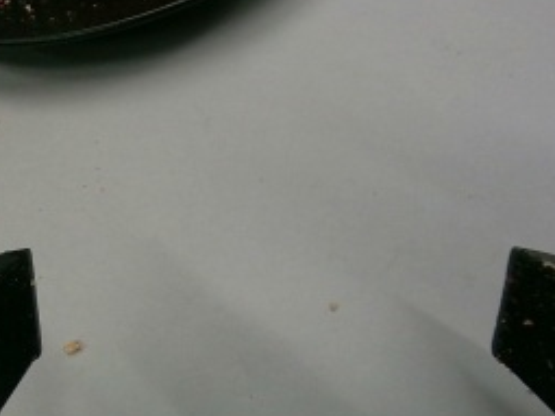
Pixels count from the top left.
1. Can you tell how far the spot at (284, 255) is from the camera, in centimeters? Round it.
13 cm
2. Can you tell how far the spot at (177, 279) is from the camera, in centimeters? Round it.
13 cm
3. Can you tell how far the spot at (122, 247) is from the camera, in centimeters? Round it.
14 cm
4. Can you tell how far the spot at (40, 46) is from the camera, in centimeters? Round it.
20 cm
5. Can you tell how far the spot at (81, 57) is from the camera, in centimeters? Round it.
19 cm
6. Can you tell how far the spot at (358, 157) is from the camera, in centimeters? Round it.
15 cm
